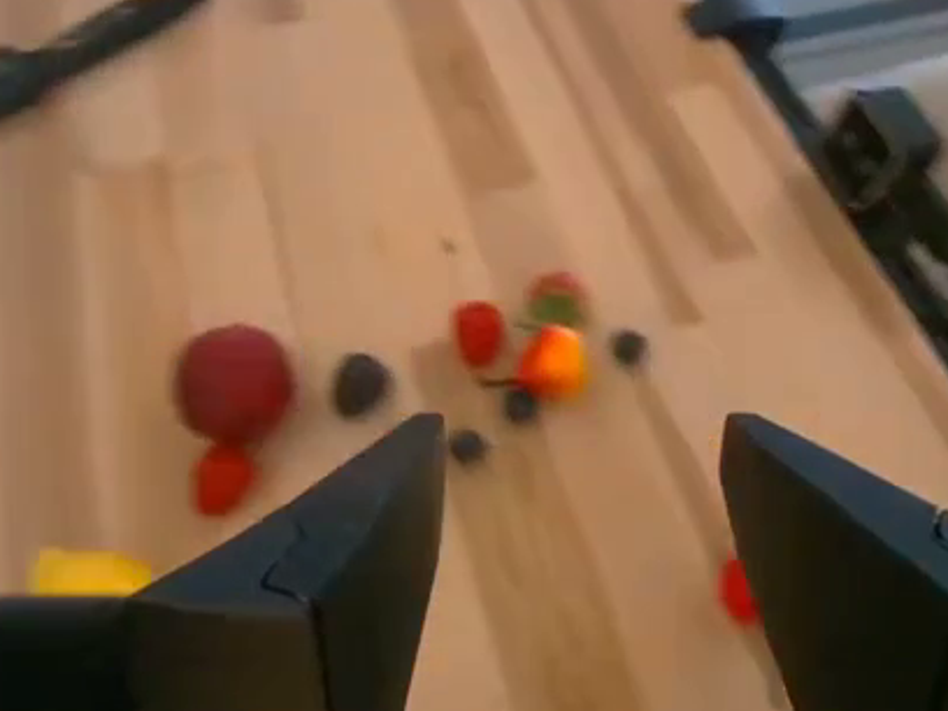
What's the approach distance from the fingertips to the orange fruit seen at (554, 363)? around 185 mm
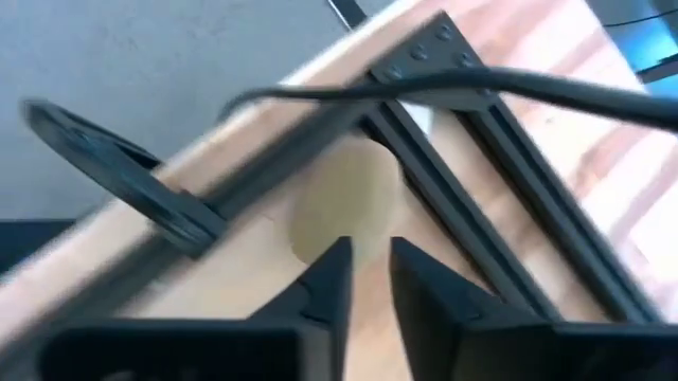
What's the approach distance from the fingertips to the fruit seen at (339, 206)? around 69 mm
